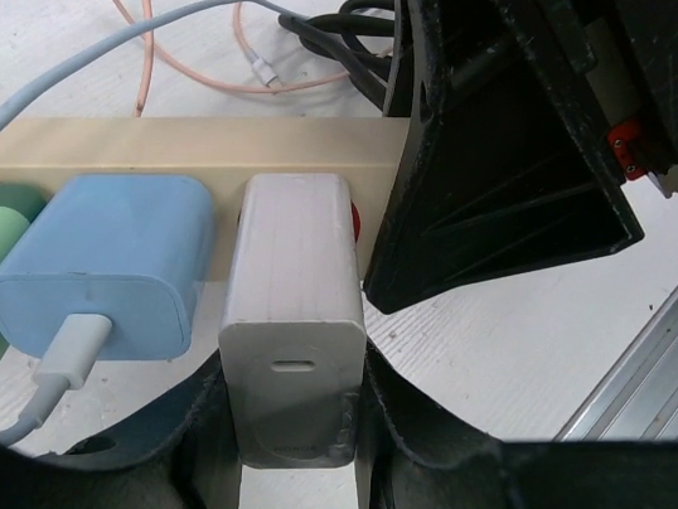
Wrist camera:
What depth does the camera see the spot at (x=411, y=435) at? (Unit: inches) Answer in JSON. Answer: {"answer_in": 2.9}
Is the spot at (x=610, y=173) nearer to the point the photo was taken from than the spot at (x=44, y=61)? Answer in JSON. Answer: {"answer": true}
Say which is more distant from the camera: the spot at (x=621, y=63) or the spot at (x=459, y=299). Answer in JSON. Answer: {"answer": "spot at (x=459, y=299)"}
